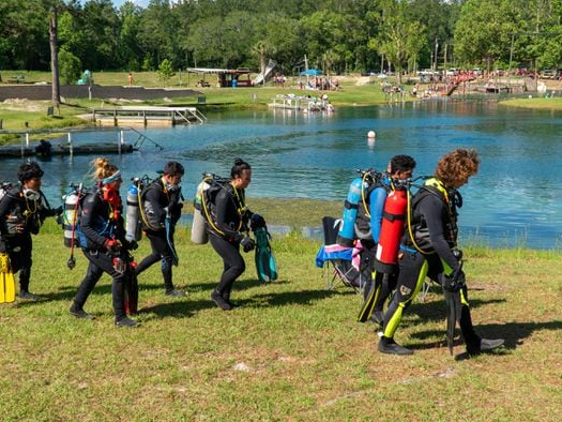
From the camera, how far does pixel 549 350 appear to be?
26.6ft

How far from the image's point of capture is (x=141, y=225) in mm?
10512

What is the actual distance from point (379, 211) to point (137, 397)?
3.78 metres

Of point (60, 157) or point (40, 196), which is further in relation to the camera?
point (60, 157)

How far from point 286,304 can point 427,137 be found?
45664 mm

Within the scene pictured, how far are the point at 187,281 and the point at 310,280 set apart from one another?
7.26ft

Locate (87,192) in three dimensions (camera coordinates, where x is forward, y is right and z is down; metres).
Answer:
(8.96, -2.57, -0.25)

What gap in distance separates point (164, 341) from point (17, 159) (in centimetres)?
3665

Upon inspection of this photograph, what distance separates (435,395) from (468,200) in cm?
2331

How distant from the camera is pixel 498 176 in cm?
3566

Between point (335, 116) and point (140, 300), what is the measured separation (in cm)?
6658

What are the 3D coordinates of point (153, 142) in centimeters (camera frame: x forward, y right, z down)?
(4956, -937, -501)

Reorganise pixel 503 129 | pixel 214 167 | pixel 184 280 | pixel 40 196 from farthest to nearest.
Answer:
pixel 503 129, pixel 214 167, pixel 184 280, pixel 40 196

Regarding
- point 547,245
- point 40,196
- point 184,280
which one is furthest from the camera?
point 547,245

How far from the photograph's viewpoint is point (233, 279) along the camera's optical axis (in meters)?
9.86

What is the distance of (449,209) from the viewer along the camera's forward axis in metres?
7.44

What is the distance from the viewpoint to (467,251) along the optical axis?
16.4 meters

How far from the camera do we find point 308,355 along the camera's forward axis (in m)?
8.13

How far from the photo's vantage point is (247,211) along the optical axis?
996 cm

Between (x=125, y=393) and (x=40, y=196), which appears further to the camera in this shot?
(x=40, y=196)

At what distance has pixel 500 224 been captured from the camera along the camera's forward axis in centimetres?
2441

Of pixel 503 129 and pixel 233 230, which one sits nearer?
pixel 233 230

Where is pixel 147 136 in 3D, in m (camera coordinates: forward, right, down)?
(53.75, -10.68, -5.94)
